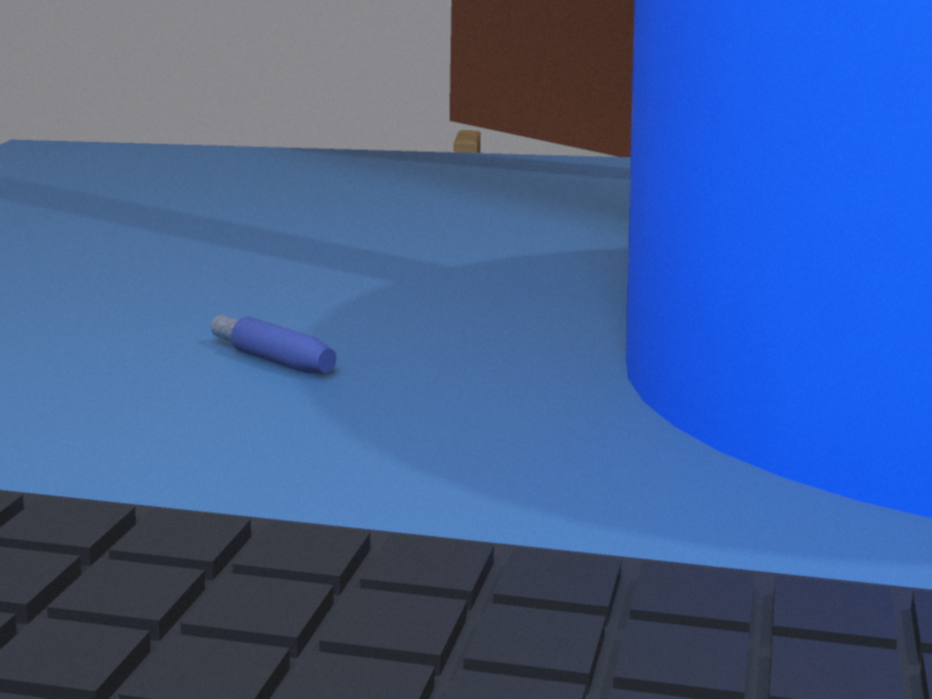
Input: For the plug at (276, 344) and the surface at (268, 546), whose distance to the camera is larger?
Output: The plug at (276, 344) is more distant.
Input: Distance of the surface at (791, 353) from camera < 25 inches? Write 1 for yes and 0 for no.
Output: 1
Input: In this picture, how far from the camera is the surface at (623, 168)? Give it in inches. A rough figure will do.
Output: Roughly 25 inches from the viewpoint.
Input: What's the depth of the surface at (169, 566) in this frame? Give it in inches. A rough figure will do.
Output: It's about 8 inches away.
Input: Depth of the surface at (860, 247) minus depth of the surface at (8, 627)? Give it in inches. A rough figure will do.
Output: The surface at (860, 247) is 3 inches farther back.
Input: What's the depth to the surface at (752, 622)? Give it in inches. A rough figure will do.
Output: It's about 8 inches away.
